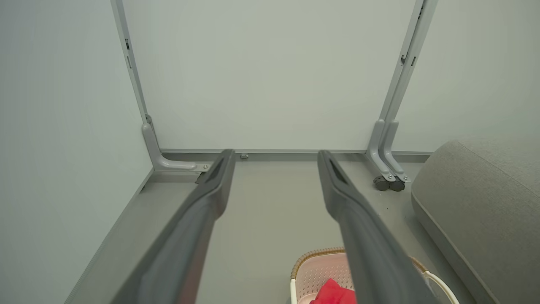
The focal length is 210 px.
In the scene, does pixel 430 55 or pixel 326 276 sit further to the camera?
pixel 430 55

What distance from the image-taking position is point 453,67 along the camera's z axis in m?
0.784

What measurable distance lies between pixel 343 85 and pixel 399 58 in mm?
230

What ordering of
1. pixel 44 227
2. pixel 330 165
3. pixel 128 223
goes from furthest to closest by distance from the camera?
1. pixel 128 223
2. pixel 44 227
3. pixel 330 165

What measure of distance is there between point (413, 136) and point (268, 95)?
70.4cm

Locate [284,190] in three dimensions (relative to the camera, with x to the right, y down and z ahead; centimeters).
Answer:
(5.7, 17.8, 81.4)

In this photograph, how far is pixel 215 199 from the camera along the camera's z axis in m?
0.082

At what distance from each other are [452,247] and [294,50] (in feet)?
2.438

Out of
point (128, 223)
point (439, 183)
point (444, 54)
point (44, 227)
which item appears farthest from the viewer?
point (444, 54)

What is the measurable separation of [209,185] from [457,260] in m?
0.709

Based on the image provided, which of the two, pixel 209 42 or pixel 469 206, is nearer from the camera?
pixel 469 206

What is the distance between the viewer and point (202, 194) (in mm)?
79

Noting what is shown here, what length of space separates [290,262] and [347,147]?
22.65 inches

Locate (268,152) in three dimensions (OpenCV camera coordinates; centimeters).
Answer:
(-0.8, 3.3, 92.7)

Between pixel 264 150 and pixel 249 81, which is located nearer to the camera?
pixel 249 81

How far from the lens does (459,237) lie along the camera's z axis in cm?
49.1

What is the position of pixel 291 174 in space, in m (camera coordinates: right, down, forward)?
(0.094, 0.128, 0.898)

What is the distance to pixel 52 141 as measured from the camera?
358 mm

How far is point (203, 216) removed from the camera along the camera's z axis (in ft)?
0.240

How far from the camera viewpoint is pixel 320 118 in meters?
0.857

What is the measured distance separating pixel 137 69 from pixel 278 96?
0.507m

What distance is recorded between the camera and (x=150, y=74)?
71.0 centimetres

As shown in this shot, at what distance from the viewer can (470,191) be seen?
1.555 ft
